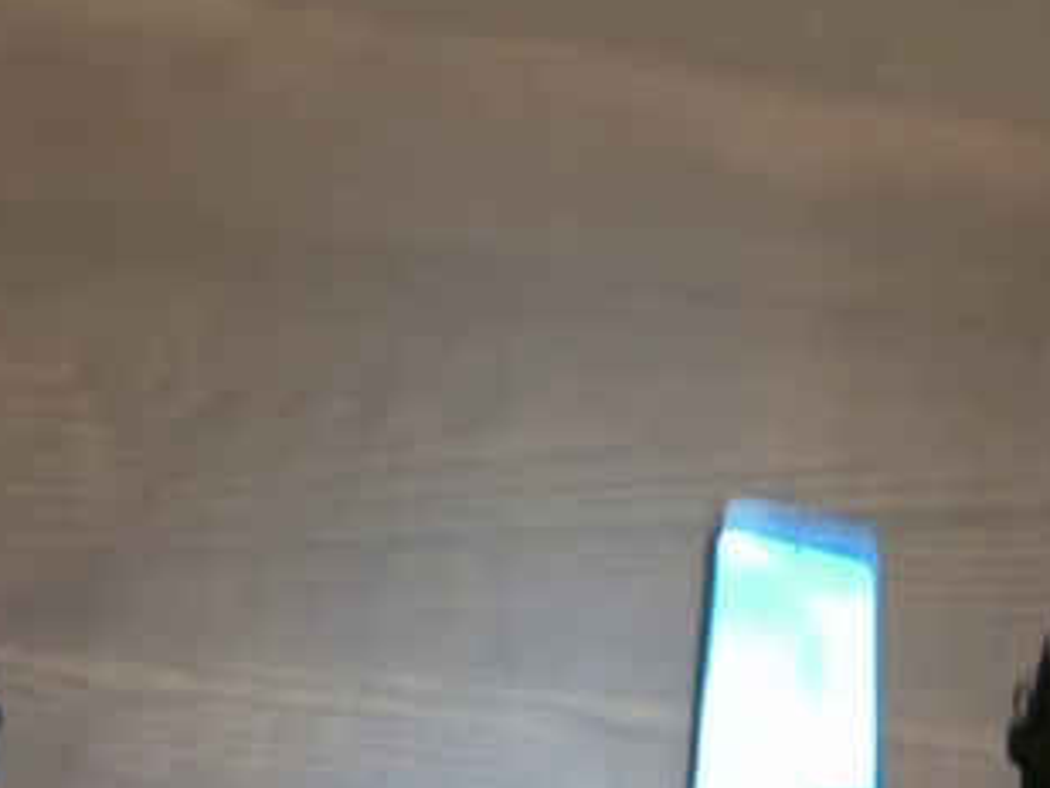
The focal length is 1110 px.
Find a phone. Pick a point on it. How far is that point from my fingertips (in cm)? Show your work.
Where the fingertips would meet: at (514, 688), depth ≈ 9.5 cm
Phone: at (790, 674), depth ≈ 45.4 cm
Ahead = object depth − fingertip depth = 45.4 − 9.5 = 35.9 cm
Right of the fingertips ≈ 11.0 cm
Down from the fingertips ≈ 12.2 cm
Total distance = √(ahead² + right² + down²) = √(35.9² + 11.0² + 12.2²) = 39.5 cm
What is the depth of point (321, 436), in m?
0.481
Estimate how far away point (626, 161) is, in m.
0.606
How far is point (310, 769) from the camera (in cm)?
40.7
